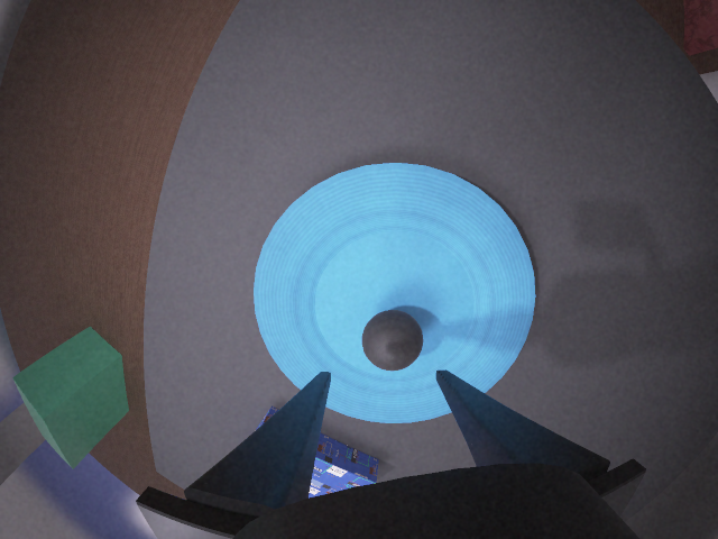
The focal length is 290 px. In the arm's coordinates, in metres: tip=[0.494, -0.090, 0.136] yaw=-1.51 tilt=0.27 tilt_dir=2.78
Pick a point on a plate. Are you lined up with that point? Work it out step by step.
Plate: pixel (394, 263)
Where the gripper would land: (387, 328)
Offset right in the picture ≈ 0.003 m
Offset up in the picture ≈ 0.030 m
Picture right, in the arm's axes = (cos(yaw), sin(yaw)) = (cos(-1.51), sin(-1.51)) = (0.061, -0.998)
Picture up, in the arm's axes = (-sin(yaw), cos(yaw)) = (0.998, 0.061)
Move = offset right × picture right + offset up × picture up = 0.003 × (0.061, -0.998) + 0.030 × (0.998, 0.061) = (0.030, -0.001) m
Target = tip + move = (0.494, -0.090) + (0.030, -0.001) = (0.524, -0.091) m
Distance to move = √(0.030² + (-0.001)²) = 0.030 m
Lined up (within 0.02 m)? 0.030 ≥ 0.02, so no
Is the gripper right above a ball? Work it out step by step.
Ball: pixel (392, 340)
Where the gripper would land: (387, 328)
Offset right in the picture ≈ 0.004 m
Offset up in the picture ≈ -0.005 m
Picture right, in the arm's axes = (cos(yaw), sin(yaw)) = (cos(-1.51), sin(-1.51)) = (0.061, -0.998)
Picture up, in the arm's axes = (-sin(yaw), cos(yaw)) = (0.998, 0.061)
Move = offset right × picture right + offset up × picture up = 0.004 × (0.061, -0.998) + (-0.005) × (0.998, 0.061) = (-0.005, -0.004) m
Target = tip + move = (0.494, -0.090) + (-0.005, -0.004) = (0.489, -0.094) m
Distance to move = √((-0.005)² + (-0.004)²) = 0.006 m
Lined up (within 0.02 m)? 0.006 < 0.02, so yes
